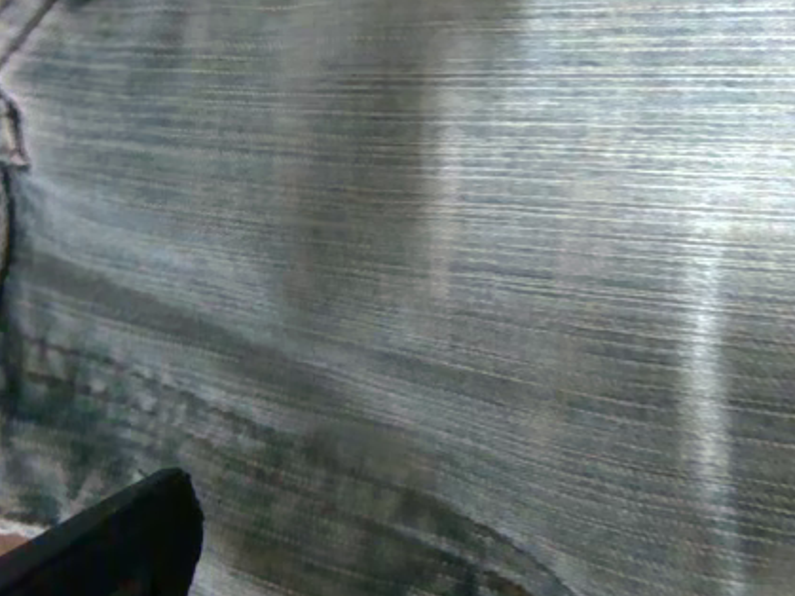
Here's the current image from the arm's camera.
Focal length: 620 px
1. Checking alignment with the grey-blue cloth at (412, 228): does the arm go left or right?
left
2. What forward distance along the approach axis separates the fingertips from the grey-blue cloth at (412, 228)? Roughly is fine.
0.02 metres
